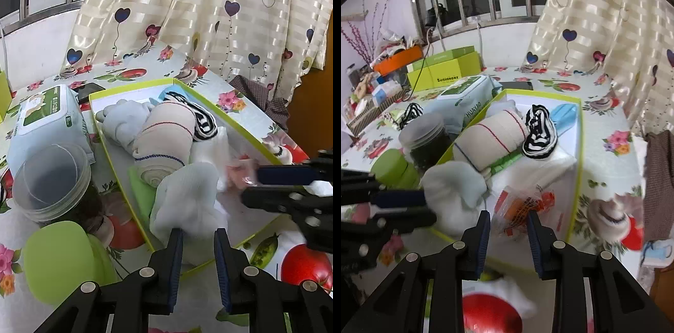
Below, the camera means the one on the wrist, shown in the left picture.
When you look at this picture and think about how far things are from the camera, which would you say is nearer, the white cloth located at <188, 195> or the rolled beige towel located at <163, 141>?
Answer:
The white cloth is the nearer one.
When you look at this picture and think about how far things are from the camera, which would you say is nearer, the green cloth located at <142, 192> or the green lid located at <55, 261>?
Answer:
The green lid is the nearer one.
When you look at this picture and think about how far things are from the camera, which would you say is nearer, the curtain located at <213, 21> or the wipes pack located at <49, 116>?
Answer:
The wipes pack is the nearer one.
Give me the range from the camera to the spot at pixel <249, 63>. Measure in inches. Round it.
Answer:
Maybe 26 in.
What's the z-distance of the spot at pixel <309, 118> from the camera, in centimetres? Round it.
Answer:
It's 72 cm away.
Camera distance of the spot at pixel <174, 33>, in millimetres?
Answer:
The spot at pixel <174, 33> sits about 506 mm away.
